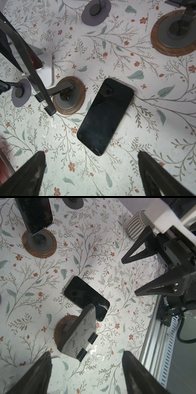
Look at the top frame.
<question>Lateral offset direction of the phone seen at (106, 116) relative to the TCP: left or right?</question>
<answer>Right</answer>
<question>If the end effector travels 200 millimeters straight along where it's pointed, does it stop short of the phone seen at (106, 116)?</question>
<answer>No</answer>
